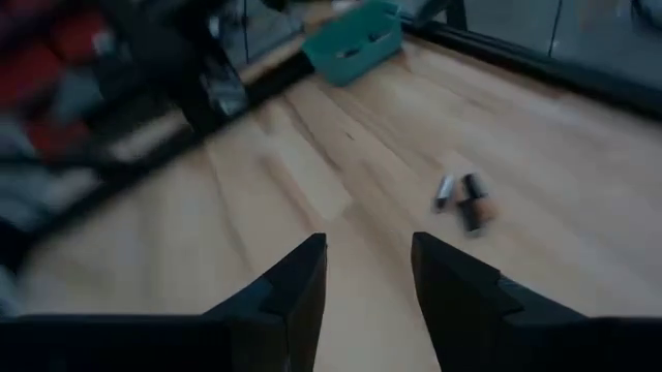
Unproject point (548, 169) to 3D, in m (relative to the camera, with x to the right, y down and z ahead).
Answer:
(0.198, -0.017, 0.308)

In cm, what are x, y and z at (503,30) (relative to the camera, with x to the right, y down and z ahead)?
(95.9, -89.4, 189.1)

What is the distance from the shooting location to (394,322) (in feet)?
0.891

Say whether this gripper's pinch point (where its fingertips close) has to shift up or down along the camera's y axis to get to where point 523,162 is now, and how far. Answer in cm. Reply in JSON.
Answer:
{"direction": "up", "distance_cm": 4.3}

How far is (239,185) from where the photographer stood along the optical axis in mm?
467

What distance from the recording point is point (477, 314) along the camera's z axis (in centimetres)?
6.5

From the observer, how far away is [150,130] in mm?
695

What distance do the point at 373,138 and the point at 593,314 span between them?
277 millimetres

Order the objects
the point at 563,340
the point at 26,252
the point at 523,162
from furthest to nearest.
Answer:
the point at 26,252, the point at 523,162, the point at 563,340

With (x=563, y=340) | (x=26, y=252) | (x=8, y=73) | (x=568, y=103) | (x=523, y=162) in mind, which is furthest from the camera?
(x=8, y=73)

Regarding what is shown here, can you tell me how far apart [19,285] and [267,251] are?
0.429 meters

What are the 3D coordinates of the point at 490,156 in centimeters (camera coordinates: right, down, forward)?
(15.9, -3.2, 34.1)

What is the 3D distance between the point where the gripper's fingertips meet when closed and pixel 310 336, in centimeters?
3.8

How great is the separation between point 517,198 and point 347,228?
0.533 ft

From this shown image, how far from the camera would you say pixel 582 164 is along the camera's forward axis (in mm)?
298

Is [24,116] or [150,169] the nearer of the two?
[150,169]

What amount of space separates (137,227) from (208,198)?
12.4cm

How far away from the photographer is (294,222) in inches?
15.08

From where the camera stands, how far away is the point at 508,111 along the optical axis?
37.1cm

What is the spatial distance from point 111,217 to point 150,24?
12.00 inches

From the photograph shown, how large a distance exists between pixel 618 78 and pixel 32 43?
2.652 metres

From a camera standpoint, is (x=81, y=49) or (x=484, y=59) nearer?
(x=484, y=59)

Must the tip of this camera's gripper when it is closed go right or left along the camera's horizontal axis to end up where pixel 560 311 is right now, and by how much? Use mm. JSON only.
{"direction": "right", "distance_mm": 30}

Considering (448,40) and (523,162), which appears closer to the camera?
(523,162)

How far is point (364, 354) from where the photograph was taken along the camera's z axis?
0.264m

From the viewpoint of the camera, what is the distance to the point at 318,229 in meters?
0.364

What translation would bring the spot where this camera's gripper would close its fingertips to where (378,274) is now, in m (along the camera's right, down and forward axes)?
(0.029, 0.059, 0.195)
